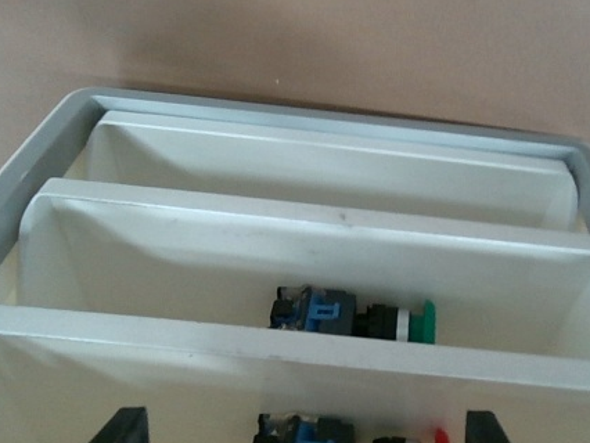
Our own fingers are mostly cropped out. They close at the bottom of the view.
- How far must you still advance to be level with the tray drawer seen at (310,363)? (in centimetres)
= 2.2
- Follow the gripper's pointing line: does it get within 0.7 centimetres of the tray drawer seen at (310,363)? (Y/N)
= N.
